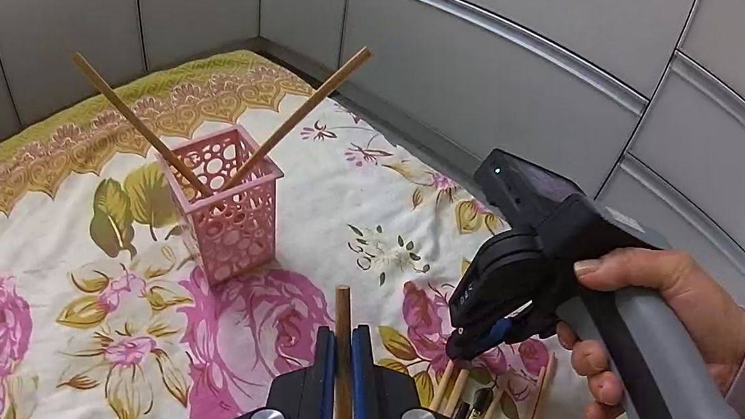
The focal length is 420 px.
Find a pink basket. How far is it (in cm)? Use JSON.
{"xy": [232, 224], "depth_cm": 30.9}
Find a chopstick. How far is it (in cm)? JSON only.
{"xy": [90, 72], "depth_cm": 24.6}
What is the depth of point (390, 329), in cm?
33.8
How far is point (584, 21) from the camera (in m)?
0.565
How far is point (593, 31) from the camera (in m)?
0.563
